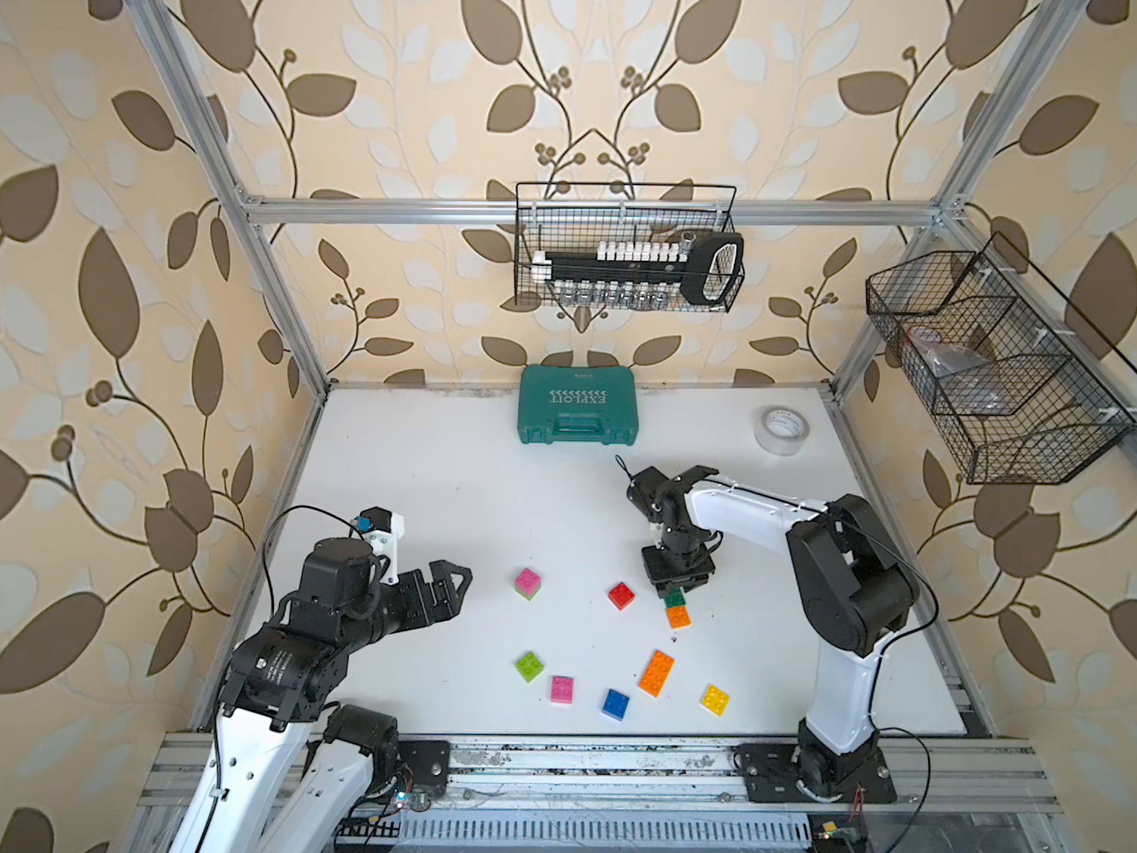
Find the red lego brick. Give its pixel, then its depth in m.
(621, 595), 0.904 m
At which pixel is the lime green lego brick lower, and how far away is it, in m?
(529, 666), 0.837 m
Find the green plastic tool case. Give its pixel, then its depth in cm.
(557, 405), 114.1 cm
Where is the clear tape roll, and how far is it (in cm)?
(779, 430), 114.3 cm
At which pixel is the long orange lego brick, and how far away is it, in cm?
(654, 676), 83.2 cm
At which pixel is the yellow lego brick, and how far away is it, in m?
(715, 700), 0.812 m
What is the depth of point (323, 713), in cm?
49.6
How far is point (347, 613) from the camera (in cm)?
55.3
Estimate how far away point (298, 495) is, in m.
1.06
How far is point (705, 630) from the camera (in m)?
0.89
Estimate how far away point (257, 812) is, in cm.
42.7
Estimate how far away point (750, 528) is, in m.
0.61
